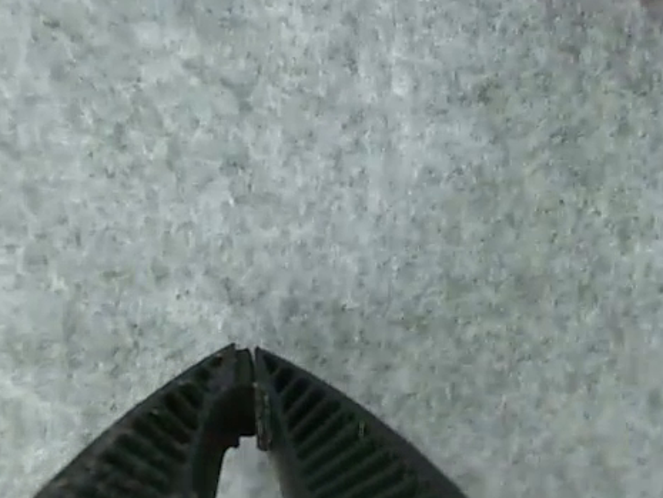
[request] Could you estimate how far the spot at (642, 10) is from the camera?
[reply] 16.9 cm
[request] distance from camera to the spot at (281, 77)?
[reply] 15.2 cm
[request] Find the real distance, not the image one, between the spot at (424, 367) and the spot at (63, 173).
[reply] 9.4 cm
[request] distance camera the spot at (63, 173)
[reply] 14.1 cm
